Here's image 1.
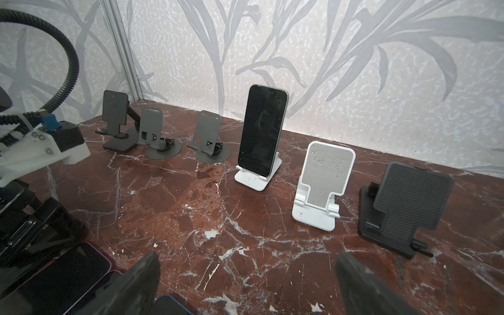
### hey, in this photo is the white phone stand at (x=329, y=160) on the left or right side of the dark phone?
Right.

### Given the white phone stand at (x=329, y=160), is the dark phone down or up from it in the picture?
Down.

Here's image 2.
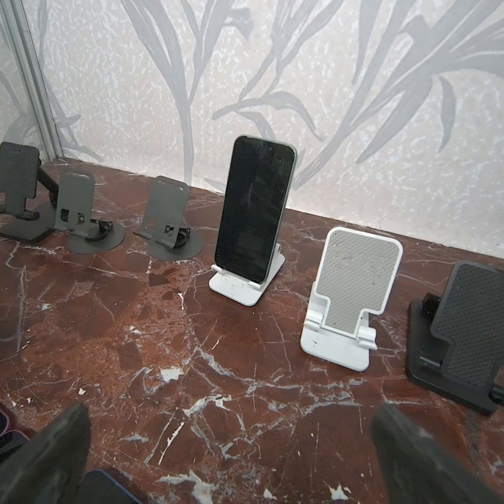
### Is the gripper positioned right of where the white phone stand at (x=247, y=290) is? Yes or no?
No.

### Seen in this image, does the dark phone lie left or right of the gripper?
Right.

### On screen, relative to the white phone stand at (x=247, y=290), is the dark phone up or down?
Up.

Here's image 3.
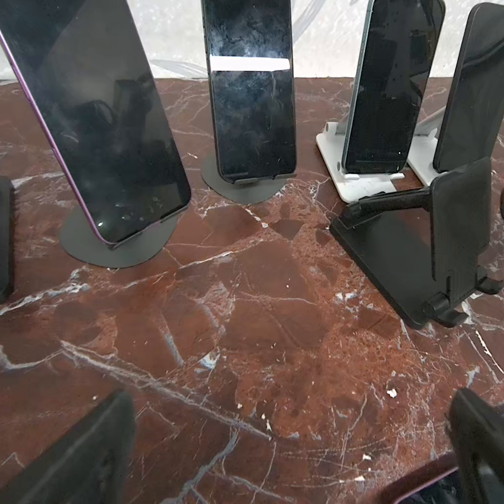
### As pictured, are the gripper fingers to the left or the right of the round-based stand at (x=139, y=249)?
Right.

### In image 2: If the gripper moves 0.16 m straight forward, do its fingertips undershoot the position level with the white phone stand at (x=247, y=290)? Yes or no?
Yes.

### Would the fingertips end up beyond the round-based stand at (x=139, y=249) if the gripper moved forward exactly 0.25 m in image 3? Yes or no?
Yes.

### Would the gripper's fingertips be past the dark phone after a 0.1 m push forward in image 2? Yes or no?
No.

